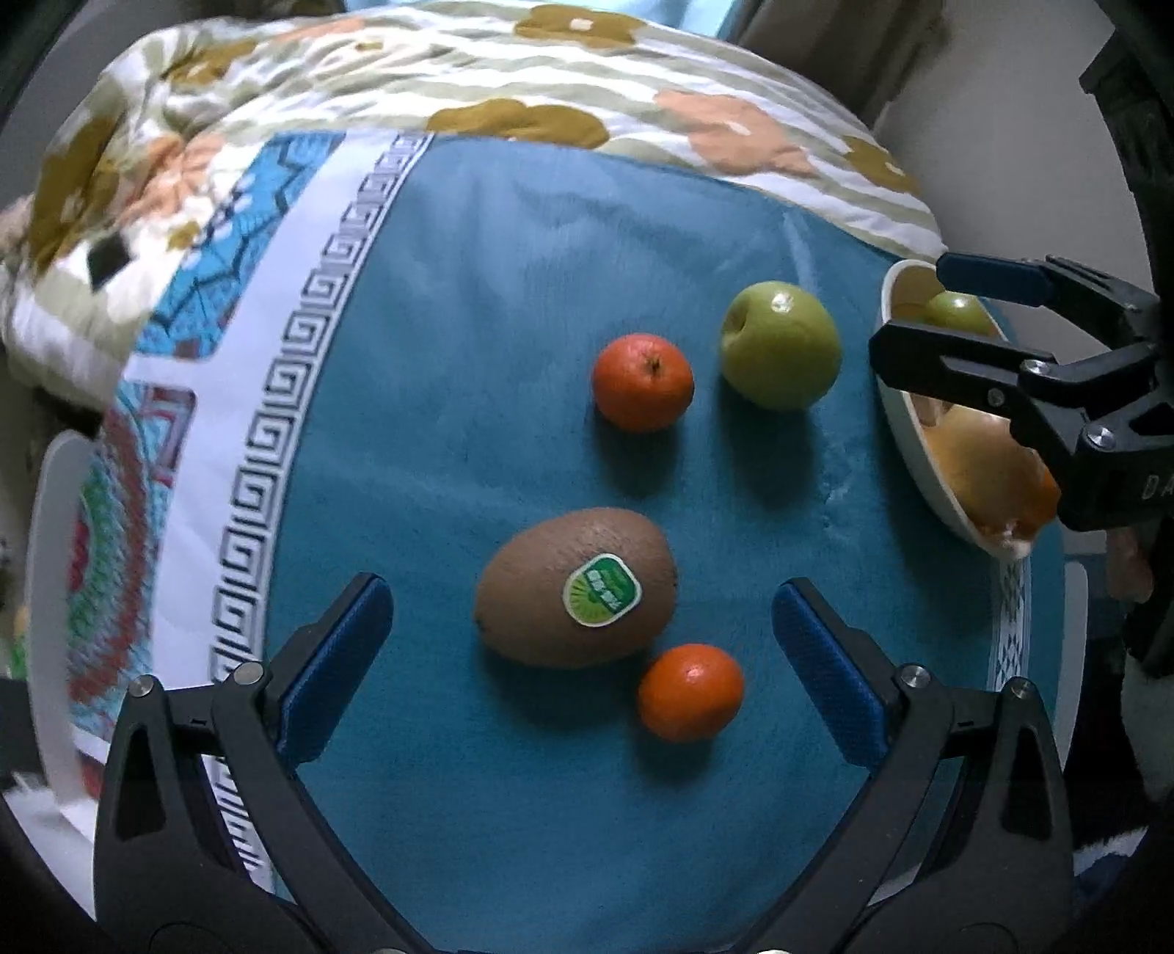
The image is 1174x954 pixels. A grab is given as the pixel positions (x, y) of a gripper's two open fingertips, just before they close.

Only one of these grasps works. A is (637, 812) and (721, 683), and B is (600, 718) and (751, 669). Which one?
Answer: B

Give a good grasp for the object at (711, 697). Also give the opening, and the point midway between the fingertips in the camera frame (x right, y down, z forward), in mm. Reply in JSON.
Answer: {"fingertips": [[638, 757], [715, 617]], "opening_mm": 58, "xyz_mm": [33, 85, 140]}

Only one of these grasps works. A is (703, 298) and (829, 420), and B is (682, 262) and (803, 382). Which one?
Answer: A

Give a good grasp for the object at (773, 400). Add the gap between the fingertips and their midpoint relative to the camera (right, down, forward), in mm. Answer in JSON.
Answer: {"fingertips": [[707, 296], [825, 425]], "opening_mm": 77, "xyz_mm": [80, -38, 182]}

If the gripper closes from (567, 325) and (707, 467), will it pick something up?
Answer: Yes

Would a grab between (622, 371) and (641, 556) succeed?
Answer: No

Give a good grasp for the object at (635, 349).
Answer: [[569, 354], [699, 437]]

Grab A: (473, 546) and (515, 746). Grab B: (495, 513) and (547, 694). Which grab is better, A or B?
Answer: B

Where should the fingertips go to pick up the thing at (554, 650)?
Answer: [[544, 493], [596, 691]]

